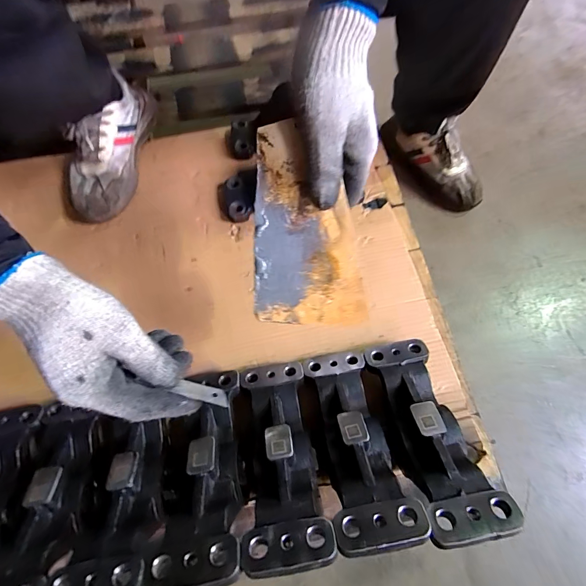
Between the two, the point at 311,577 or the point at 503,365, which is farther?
the point at 503,365

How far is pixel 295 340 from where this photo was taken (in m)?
0.490

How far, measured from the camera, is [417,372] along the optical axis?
42.7 centimetres

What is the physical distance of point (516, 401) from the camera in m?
0.573

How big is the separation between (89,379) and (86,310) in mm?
51

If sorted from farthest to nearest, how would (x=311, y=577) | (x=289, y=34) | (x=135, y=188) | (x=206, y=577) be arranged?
(x=289, y=34) > (x=135, y=188) > (x=311, y=577) > (x=206, y=577)

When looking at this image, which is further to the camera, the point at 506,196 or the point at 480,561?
the point at 506,196

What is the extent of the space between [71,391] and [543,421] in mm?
658

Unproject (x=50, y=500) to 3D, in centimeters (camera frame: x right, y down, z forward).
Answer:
(-24.3, 20.8, 34.8)

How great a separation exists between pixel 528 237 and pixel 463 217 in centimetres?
13.4

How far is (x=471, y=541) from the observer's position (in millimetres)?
293

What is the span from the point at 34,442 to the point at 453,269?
2.305 feet

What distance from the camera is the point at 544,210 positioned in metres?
0.718

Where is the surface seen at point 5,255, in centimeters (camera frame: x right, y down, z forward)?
(-20.0, -2.6, 24.1)

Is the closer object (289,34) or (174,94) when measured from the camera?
(174,94)

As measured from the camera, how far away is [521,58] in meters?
0.845

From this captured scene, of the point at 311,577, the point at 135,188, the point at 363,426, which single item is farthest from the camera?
the point at 135,188

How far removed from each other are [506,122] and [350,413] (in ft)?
2.576

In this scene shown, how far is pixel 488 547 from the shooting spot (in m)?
0.497

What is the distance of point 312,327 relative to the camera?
0.497 meters

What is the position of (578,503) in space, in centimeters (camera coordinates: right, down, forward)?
(42.2, 31.1, 51.2)

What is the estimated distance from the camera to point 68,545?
33.2 cm

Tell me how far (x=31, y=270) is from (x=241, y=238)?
330 mm
